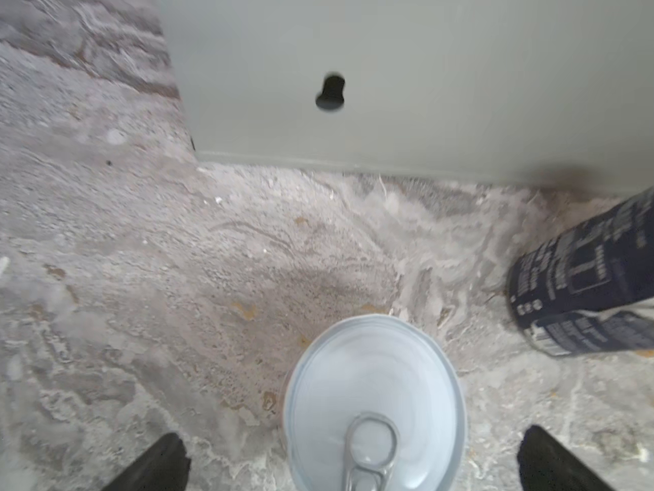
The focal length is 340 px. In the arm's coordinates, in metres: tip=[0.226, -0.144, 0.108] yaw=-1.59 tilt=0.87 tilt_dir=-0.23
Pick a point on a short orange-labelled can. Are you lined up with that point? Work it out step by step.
Short orange-labelled can: pixel (375, 425)
Where the gripper would land if lowered straight down: (323, 438)
Gap right in the picture ≈ 0.020 m
Gap up in the picture ≈ 0.004 m
Picture right, in the arm's axes = (cos(yaw), sin(yaw)) = (cos(-1.59), sin(-1.59)) = (-0.019, -1.000)
Picture up, in the arm's axes = (-sin(yaw), cos(yaw)) = (1.000, -0.019)
Move = gap right · picture right + gap up · picture up = 0.020 · (-0.019, -1.000) + 0.004 · (1.000, -0.019) = (0.004, -0.020) m
New position = tip + move = (0.226, -0.144) + (0.004, -0.020) = (0.230, -0.164) m
Distance to move = √(0.004² + (-0.020)²) = 0.02040 m
Lined up (within 0.02 m)? 0.02040 ≥ 0.02, so no
